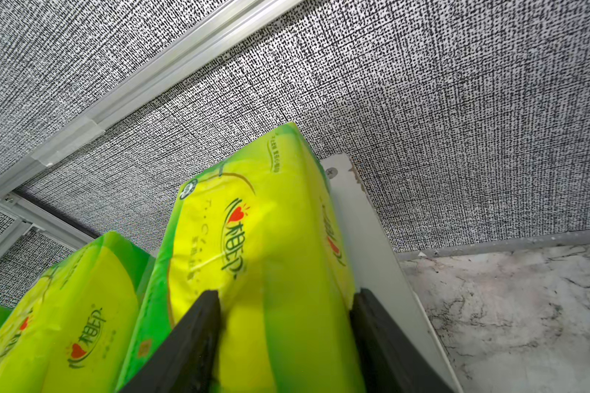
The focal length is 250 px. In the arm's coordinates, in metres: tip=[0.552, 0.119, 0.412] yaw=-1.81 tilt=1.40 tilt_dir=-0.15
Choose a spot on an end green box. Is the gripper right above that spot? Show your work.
End green box: at (267, 238)
Spot straight below the gripper: (287, 307)
Offset right in the picture ≈ 0.002 m
Offset up in the picture ≈ 0.016 m
Picture right, in the arm's axes = (cos(yaw), sin(yaw)) = (cos(-1.81), sin(-1.81)) = (-0.237, -0.972)
Picture up, in the arm's axes = (-sin(yaw), cos(yaw)) = (0.972, -0.237)
Move = offset right · picture right + offset up · picture up = 0.002 · (-0.237, -0.972) + 0.016 · (0.972, -0.237) = (0.015, -0.006) m
Target = tip + move = (0.552, 0.119) + (0.015, -0.006) = (0.567, 0.113) m
Distance to move = √(0.015² + (-0.006)²) = 0.016 m
Lined up (within 0.02 m)? 0.016 < 0.02, so yes
